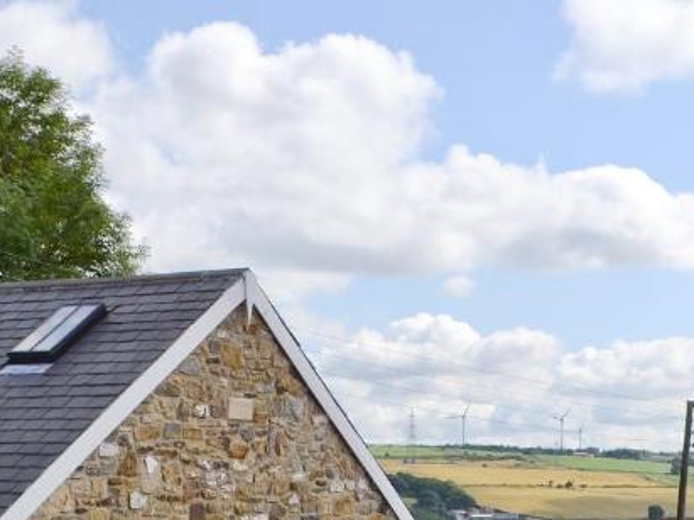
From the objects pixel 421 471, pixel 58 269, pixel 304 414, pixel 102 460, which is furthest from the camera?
pixel 421 471

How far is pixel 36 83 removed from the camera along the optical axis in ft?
137

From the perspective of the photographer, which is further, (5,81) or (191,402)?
(5,81)

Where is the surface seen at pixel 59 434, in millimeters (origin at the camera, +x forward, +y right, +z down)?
(13266, -2458, 1506)

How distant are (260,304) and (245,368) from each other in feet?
2.23

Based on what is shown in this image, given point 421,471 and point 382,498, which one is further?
point 421,471

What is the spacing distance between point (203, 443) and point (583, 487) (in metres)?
60.4

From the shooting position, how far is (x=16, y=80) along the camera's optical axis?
41.7 meters

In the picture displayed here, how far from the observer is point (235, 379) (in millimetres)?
15073

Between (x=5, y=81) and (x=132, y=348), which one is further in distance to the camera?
(x=5, y=81)

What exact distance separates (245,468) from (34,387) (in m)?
2.20

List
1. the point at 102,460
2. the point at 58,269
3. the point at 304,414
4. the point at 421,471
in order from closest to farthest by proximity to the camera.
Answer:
the point at 102,460 → the point at 304,414 → the point at 58,269 → the point at 421,471

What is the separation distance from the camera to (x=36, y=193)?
3666cm

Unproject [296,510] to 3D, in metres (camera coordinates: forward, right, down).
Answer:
(15.80, -0.51, 2.62)

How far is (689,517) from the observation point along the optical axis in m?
65.2

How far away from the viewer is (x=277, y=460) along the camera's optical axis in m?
15.6

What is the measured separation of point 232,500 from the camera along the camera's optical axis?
14.9 meters

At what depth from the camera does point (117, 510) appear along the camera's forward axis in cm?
1352

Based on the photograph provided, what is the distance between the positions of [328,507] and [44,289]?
13.0ft

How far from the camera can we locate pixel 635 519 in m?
64.5

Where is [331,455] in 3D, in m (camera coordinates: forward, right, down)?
(16.42, -0.15, 2.12)

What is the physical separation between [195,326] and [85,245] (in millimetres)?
22731

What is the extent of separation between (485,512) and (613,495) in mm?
9300
